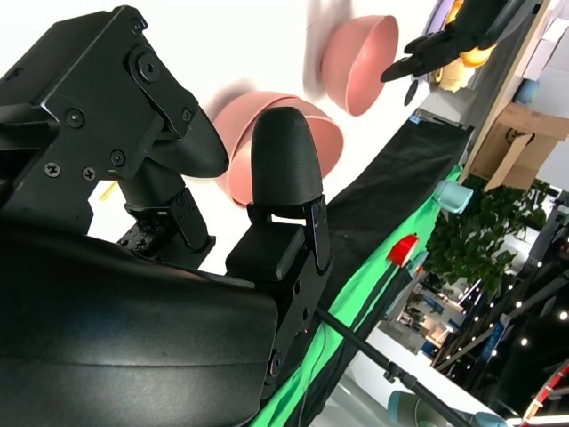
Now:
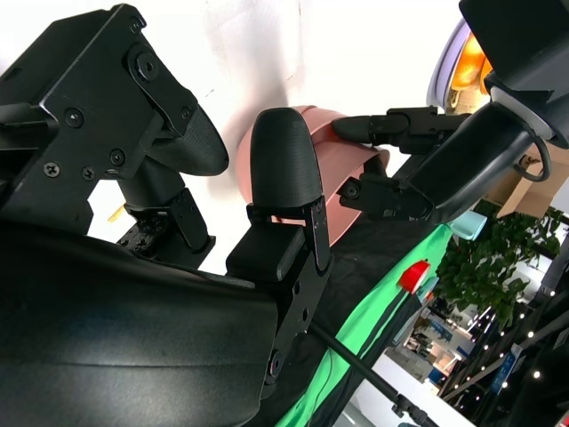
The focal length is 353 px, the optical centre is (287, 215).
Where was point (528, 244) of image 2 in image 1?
[516, 217]
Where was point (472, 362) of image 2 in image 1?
[463, 333]
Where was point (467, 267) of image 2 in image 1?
[456, 241]
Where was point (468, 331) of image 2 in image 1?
[459, 304]
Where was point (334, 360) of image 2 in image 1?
[328, 333]
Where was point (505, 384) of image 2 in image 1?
[494, 352]
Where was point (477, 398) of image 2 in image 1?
[468, 366]
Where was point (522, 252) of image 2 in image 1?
[510, 225]
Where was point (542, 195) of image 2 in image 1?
[528, 167]
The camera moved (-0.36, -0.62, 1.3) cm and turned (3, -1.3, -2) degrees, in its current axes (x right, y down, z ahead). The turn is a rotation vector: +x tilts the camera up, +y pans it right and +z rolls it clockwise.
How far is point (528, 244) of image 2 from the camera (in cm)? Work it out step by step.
In image 1: (516, 217)
Lens distortion: small
With the camera's turn undone = (516, 217) rotated by (-3, 1.3, 2) degrees = (528, 244)
Parallax in x = 528 - 528 = 0 px, too small to triangulate
Estimated depth ~ 360.5 cm
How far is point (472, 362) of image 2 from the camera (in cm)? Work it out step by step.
In image 1: (463, 333)
Lens distortion: small
With the camera's turn undone = (463, 333) rotated by (-3, 1.3, 2) degrees = (472, 362)
Parallax in x = 472 - 472 = 0 px, too small to triangulate
Estimated depth ~ 675.4 cm
